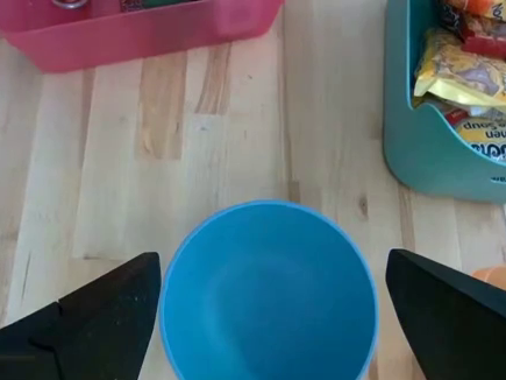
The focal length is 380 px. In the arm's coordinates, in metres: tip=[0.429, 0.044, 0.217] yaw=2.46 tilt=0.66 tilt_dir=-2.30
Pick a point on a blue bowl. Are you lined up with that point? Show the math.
Blue bowl: pixel (270, 307)
Going straight down, the gripper lands at: (248, 305)
Offset right in the picture ≈ 0.018 m
Offset up in the picture ≈ -0.002 m
Picture right, in the arm's axes = (cos(yaw), sin(yaw)) = (cos(2.46), sin(2.46)) = (-0.777, 0.630)
Picture up, in the arm's axes = (-sin(yaw), cos(yaw)) = (-0.630, -0.777)
Move = offset right * picture right + offset up * picture up = 0.018 * (-0.777, 0.630) + (-0.002) * (-0.630, -0.777) = (-0.013, 0.013) m
Goal = tip + move = (0.429, 0.044) + (-0.013, 0.013) = (0.416, 0.057) m
Length of the move = sqrt((-0.013)^2 + 0.013^2) = 0.018 m
Lined up (within 0.02 m)? 0.018 < 0.02, so yes
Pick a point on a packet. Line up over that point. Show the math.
Packet: pixel (470, 79)
Going straight down, the gripper lands at: (248, 305)
Offset right in the picture ≈ 0.180 m
Offset up in the picture ≈ 0.178 m
Picture right, in the arm's axes = (cos(yaw), sin(yaw)) = (cos(2.46), sin(2.46)) = (-0.777, 0.630)
Picture up, in the arm's axes = (-sin(yaw), cos(yaw)) = (-0.630, -0.777)
Move = offset right * picture right + offset up * picture up = 0.180 * (-0.777, 0.630) + 0.178 * (-0.630, -0.777) = (-0.252, -0.025) m
Goal = tip + move = (0.429, 0.044) + (-0.252, -0.025) = (0.177, 0.019) m
Length of the move = sqrt((-0.252)^2 + (-0.025)^2) = 0.253 m
Lined up already (within 0.02 m)? 0.253 >= 0.02, so no
